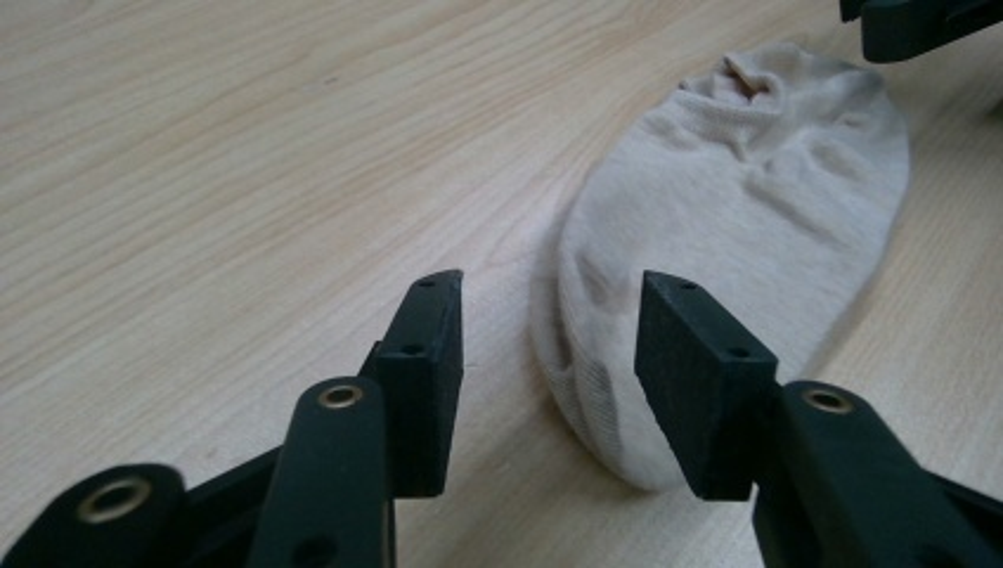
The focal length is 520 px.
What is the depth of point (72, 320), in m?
0.142
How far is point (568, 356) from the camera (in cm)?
13.8
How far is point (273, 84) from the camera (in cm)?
20.1
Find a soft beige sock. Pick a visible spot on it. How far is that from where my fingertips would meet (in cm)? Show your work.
Where the fingertips would meet: at (545, 318), depth ~ 11.4 cm
Soft beige sock: at (739, 197), depth ~ 17.4 cm
Ahead = object depth - fingertip depth = 17.4 - 11.4 = 6.0 cm
Right of the fingertips ~ 7.1 cm
Down from the fingertips ~ -3.7 cm
Total distance = sqrt(ahead**2 + right**2 + down**2) = sqrt(6.0**2 + 7.1**2 + (-3.7)**2) = 10.0 cm
